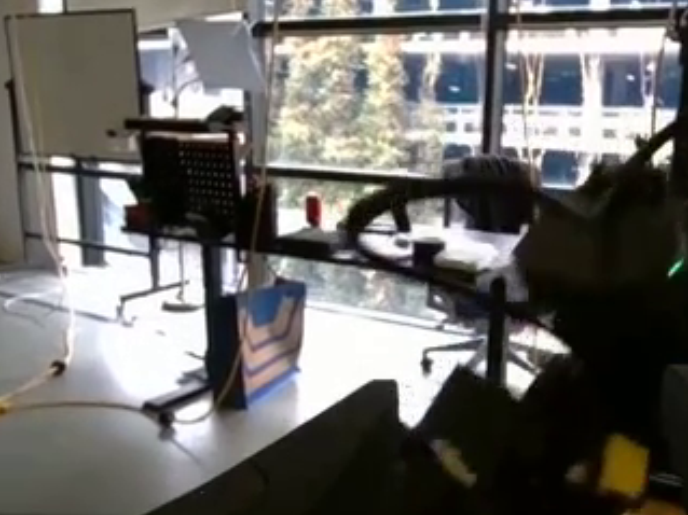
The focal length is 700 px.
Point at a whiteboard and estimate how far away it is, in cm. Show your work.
Position in the image: (76, 57)
Endpoints: (71, 14), (80, 156)
Apparent size = sqrt((80 - 71)^2 + (156 - 14)^2) = 142 px
True size: about 72.1 cm
Depth = focal length * true size / apparent size = 700 * 72.1 / 142 = 355.4 cm
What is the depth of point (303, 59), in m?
3.821
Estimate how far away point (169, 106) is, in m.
3.694
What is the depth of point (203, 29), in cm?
347.8
